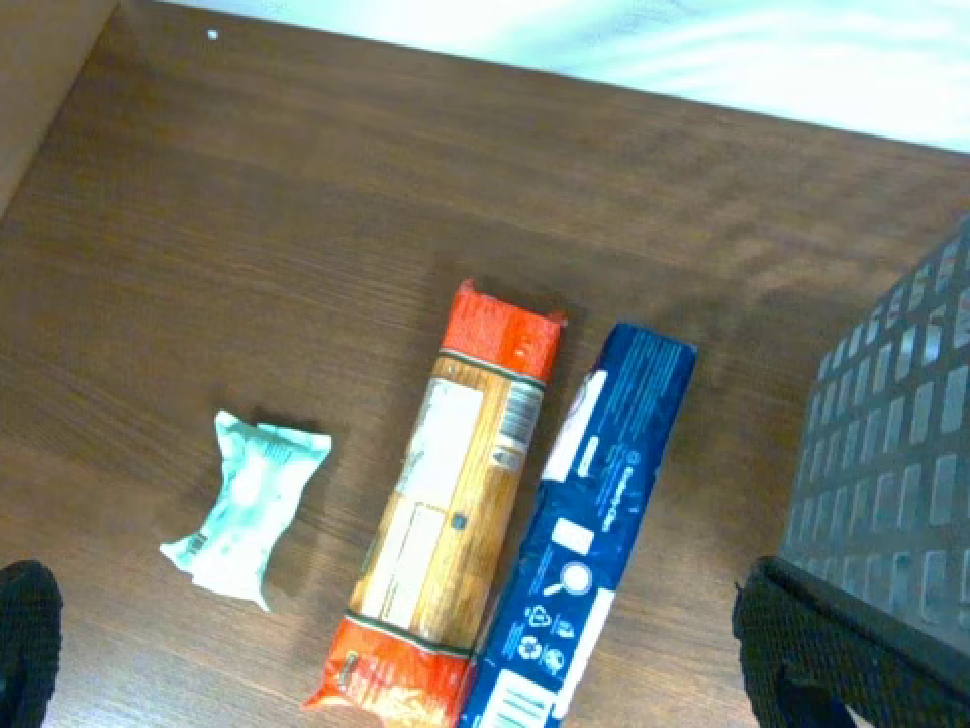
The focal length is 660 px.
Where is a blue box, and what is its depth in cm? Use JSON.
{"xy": [609, 447], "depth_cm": 39.0}
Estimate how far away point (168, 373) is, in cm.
51.0
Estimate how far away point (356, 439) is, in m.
0.480
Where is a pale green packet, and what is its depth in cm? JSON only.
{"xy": [271, 456], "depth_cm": 45.0}
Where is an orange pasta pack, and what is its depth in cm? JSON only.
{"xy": [411, 623], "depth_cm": 40.6}
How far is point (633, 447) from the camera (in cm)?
38.9
